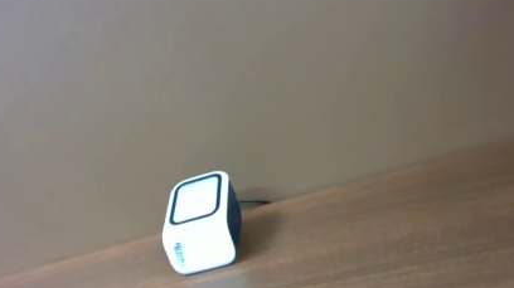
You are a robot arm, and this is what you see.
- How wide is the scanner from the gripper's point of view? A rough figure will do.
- 10 cm, roughly.
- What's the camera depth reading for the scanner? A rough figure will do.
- Somewhere near 51 cm.
